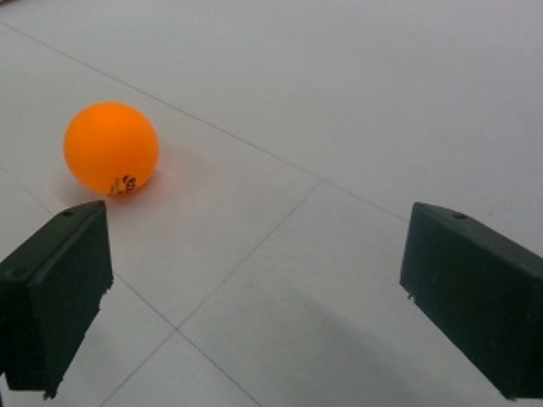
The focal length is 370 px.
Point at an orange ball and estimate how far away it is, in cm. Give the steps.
Position in the image: (111, 136)
Opposite edges: (78, 115), (145, 182)
Span in pixels = sqrt((145 - 78)**2 + (182 - 115)**2) = 95 px
True span ~ 3.9 cm
Distance = focal length * true span / span in pixels = 370 * 3.9 / 95 = 15.2 cm
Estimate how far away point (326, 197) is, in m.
0.162
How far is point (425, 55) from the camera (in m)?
0.238
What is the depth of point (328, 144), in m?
0.186
